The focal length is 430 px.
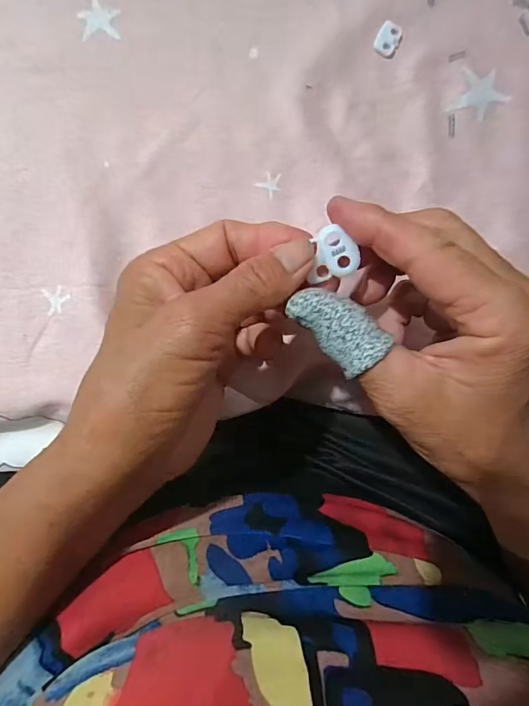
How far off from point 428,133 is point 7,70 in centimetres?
23.6

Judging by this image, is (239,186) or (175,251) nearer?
(175,251)

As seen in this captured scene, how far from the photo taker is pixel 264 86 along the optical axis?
0.790ft

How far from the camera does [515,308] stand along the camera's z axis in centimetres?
14.9

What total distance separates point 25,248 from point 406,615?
0.836 feet

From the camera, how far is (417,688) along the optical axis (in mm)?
148

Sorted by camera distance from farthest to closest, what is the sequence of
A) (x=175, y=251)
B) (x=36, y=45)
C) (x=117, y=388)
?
(x=36, y=45), (x=175, y=251), (x=117, y=388)

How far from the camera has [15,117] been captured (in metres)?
0.228

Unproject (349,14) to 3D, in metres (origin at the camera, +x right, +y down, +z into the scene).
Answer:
(0.049, -0.195, 0.246)

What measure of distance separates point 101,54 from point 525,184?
0.254 meters

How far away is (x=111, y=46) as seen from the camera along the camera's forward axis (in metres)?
0.235

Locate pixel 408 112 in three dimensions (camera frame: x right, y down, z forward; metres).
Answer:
(0.084, -0.140, 0.247)

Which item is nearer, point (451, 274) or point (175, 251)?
point (451, 274)

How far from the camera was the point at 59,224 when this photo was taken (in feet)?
0.745

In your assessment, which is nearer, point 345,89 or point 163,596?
point 163,596

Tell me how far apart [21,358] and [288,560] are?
0.173m

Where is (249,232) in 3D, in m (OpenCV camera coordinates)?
(-0.007, -0.053, 0.187)

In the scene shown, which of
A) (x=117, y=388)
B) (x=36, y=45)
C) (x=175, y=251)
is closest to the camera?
(x=117, y=388)

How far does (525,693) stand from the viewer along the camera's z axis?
15.3 cm

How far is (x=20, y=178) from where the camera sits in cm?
22.8

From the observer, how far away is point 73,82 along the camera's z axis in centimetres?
23.3

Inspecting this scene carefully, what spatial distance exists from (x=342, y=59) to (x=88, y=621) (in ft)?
1.050

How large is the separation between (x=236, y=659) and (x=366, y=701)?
0.045 metres
